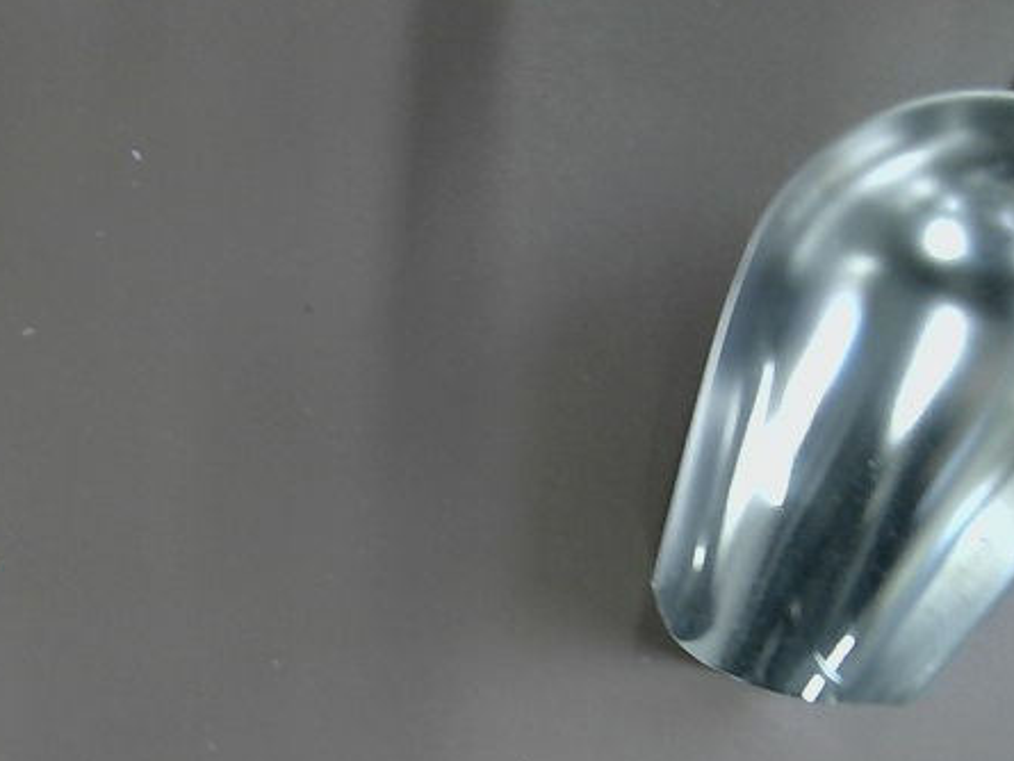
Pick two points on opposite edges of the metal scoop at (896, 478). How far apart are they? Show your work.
Real span ≈ 14.6 cm
Edge pixels: (833, 700), (1006, 93)
Span in the image = √((1006 - 833)² + (700 - 93)²) = 631 px
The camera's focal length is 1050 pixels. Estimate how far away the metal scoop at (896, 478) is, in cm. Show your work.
Distance = focal length · real span / span in the image = 1050 · 14.6 / 631 = 24.3 cm
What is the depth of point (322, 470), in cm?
28.6
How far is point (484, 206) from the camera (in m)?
0.285
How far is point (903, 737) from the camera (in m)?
0.276
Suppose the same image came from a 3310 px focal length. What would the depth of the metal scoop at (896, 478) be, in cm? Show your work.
Distance = focal length · real span / span in the image = 3310 · 14.6 / 631 = 76.6 cm
